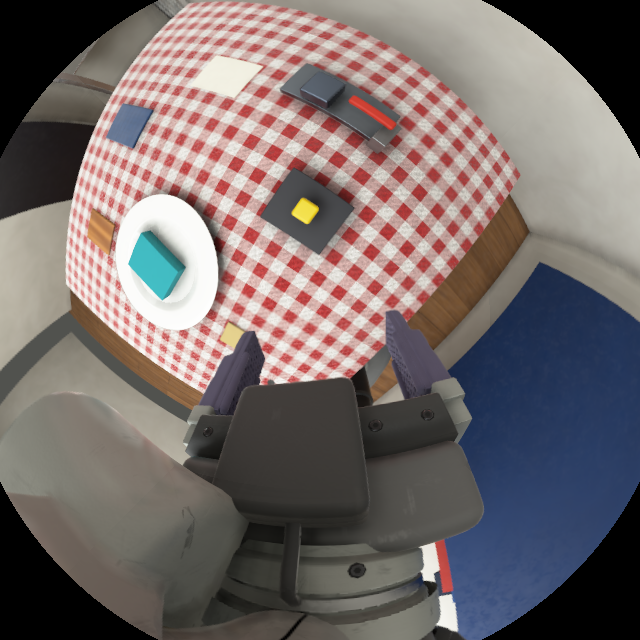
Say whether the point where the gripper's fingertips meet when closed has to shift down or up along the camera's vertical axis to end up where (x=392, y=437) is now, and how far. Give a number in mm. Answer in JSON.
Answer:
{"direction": "down", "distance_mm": 23}

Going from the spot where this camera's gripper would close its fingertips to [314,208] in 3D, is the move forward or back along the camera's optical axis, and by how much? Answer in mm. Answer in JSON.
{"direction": "forward", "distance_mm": 128}

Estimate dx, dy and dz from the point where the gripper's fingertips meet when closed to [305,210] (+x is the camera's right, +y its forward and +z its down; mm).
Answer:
(-22, 130, -172)

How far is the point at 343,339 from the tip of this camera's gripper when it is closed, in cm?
31.5

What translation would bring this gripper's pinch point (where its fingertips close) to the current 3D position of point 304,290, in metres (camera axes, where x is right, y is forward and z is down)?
(-0.031, 0.256, -0.069)

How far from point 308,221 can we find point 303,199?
0.034 metres

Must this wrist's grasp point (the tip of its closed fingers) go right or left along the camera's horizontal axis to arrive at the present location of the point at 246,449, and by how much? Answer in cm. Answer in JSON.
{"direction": "left", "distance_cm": 1.7}

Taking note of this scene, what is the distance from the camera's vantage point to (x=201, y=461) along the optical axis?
0.180ft

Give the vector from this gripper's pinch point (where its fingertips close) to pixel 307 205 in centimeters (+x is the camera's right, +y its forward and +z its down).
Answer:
(-1.9, 12.6, -17.9)

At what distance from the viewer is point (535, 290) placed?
2.346 ft

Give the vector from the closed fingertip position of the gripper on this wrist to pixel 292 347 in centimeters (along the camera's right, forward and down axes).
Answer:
(-6.3, 32.1, 4.9)

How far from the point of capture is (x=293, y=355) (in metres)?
0.489

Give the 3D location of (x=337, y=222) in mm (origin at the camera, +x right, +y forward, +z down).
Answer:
(28, 323, -157)

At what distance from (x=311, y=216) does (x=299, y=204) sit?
2.6 cm

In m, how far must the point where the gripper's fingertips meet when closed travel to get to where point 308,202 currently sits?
0.222

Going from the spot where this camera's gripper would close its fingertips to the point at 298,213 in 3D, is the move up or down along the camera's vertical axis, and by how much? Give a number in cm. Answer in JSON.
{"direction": "up", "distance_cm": 16.8}

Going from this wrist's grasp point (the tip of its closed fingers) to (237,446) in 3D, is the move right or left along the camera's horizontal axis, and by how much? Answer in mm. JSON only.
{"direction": "left", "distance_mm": 19}

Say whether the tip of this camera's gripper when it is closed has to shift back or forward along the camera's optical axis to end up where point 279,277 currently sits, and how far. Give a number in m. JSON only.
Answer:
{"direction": "forward", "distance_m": 0.243}

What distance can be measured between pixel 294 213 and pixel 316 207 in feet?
0.110

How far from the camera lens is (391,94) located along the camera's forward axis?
221mm
